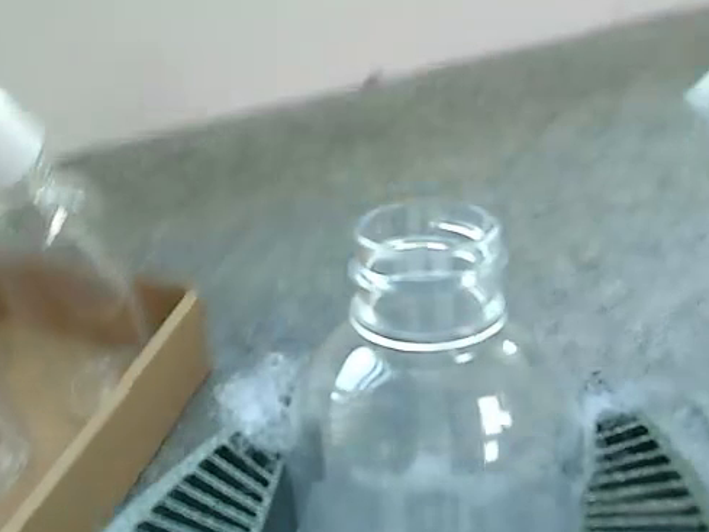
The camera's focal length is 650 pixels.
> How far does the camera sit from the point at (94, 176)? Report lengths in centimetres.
I'd say 41.6 centimetres.
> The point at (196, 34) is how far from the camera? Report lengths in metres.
Approximately 0.419 metres.
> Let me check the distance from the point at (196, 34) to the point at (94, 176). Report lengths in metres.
Close to 0.110 metres.
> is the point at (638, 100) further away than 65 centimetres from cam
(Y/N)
N
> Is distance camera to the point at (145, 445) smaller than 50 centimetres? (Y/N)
Y
